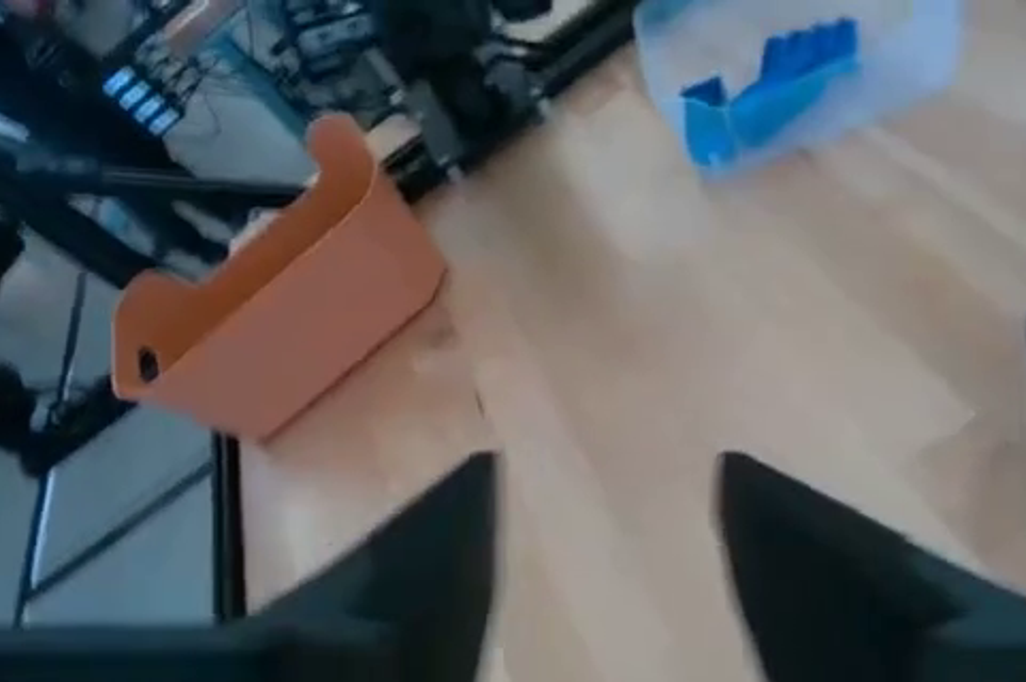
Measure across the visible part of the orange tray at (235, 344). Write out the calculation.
True size ≈ 23.9 cm
Edges: (154, 404), (396, 192)
Size in pixels = sqrt((396 - 154)^2 + (404 - 192)^2) = 322 px
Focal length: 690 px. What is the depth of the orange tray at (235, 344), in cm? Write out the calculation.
Distance from the camera = focal length * true size / size in pixels = 690 * 23.9 / 322 = 51.2 cm
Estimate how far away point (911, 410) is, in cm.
34.9
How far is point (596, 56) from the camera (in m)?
0.649
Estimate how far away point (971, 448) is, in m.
0.327
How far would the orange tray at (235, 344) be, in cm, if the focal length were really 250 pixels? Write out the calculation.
Distance from the camera = focal length * true size / size in pixels = 250 * 23.9 / 322 = 18.6 cm
